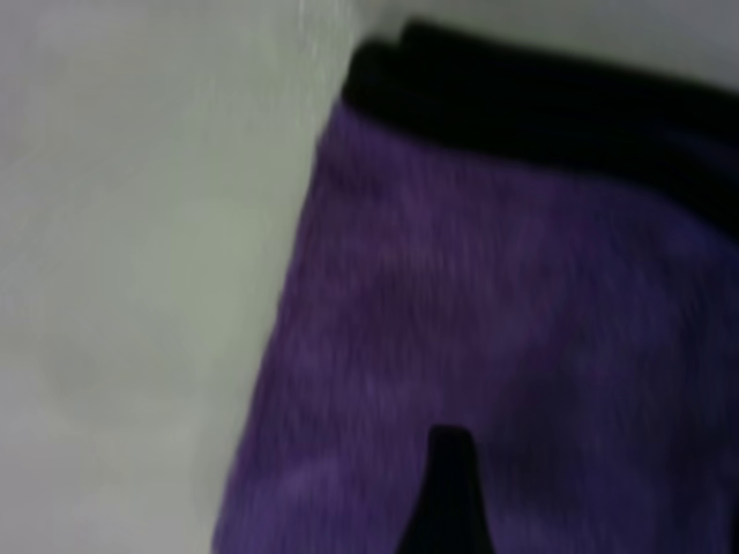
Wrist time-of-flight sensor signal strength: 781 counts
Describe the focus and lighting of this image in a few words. Blurry and dimly lit.
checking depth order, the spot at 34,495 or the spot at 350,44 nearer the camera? the spot at 350,44
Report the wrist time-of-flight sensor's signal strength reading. The signal strength reading is 781 counts.
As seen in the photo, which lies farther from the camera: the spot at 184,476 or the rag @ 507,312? the spot at 184,476
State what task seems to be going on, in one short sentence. The gripper seems to be handling or approaching a purple cloth on a pale surface, though the exact task is unclear.
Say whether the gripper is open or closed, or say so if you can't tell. Can't tell from this view.
